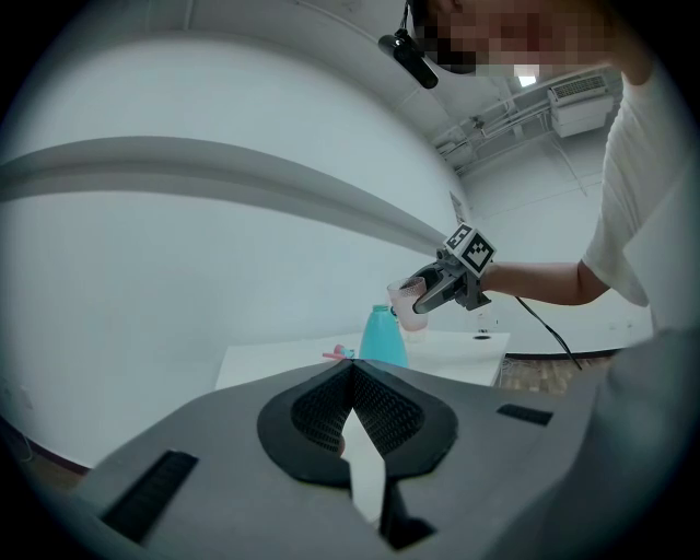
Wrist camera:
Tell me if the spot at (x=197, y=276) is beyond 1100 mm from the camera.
No.

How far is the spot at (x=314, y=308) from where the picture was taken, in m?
0.721 m.

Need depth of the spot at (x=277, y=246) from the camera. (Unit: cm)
66.1 cm.

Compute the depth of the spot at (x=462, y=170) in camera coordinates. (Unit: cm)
222.2 cm.

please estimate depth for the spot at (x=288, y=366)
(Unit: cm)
34.3 cm.

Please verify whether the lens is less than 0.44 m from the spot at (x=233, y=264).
No.

